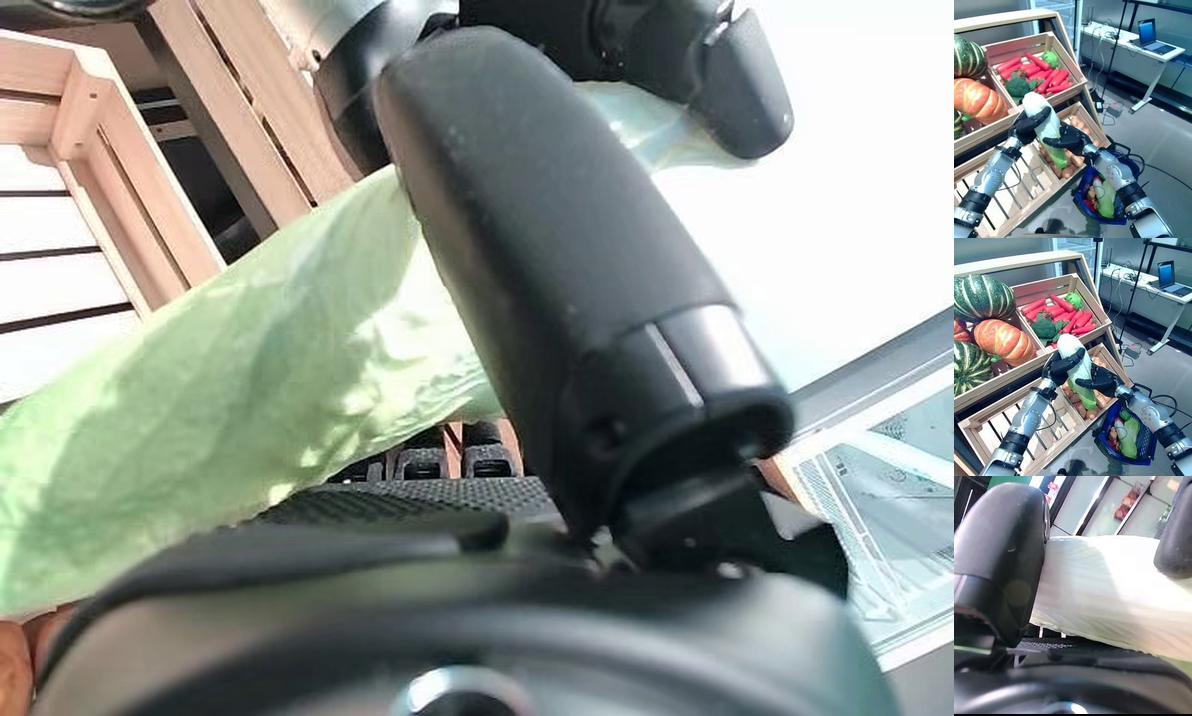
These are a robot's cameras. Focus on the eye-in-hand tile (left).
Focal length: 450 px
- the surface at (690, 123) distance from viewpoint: 13.5 cm
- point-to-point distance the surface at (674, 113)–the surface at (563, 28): 4.6 cm
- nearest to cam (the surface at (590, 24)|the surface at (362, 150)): the surface at (590, 24)
